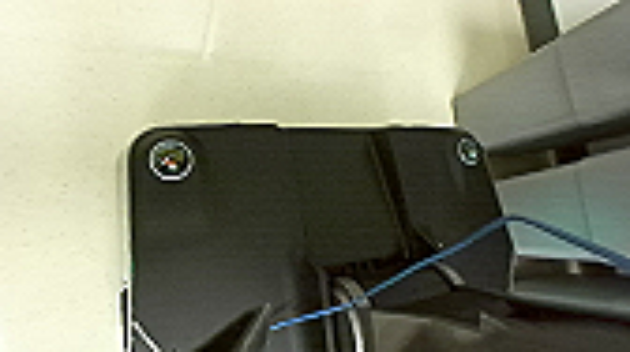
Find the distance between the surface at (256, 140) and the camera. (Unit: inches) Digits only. 19.8
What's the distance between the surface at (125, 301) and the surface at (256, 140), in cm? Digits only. 26.5
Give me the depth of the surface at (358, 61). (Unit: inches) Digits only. 38.4
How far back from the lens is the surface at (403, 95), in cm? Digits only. 102.3
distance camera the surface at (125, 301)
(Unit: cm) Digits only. 40.6
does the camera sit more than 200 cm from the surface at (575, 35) no
